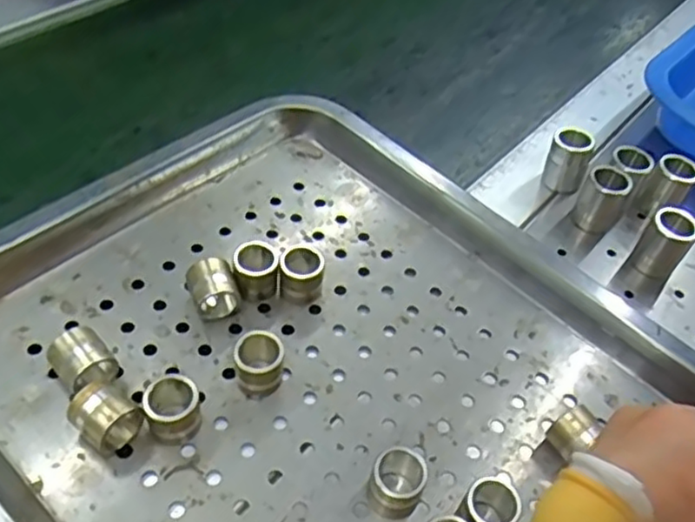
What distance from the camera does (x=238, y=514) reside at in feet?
0.832

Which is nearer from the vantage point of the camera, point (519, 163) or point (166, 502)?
point (166, 502)

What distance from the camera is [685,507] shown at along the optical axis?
0.544ft

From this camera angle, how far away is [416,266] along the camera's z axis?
34.1cm

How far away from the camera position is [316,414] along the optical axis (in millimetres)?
283

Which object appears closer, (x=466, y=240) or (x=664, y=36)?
(x=466, y=240)

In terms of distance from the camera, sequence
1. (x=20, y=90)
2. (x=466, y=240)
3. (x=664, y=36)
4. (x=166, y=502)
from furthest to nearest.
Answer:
(x=664, y=36)
(x=20, y=90)
(x=466, y=240)
(x=166, y=502)

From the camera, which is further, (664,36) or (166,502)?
(664,36)

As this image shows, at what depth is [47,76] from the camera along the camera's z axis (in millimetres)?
437

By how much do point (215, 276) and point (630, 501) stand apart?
7.72 inches

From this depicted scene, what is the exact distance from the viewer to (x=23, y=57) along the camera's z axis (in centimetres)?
44.9

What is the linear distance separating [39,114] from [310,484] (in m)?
0.282

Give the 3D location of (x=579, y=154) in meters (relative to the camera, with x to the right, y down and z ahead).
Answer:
(0.128, -0.059, 0.375)

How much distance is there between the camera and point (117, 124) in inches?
16.33

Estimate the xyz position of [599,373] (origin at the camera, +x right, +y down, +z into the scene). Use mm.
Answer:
(115, 51, 307)

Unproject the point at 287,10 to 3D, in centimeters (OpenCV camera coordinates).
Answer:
(-4.5, -19.0, 52.3)

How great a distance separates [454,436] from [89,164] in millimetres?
247

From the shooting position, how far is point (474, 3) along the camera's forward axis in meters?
0.558

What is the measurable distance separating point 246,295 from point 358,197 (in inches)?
3.51

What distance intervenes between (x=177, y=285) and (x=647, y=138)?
1.059ft

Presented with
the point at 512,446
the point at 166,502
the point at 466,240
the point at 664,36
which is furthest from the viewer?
the point at 664,36

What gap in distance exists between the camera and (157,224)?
340 millimetres

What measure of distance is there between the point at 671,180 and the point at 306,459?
248mm
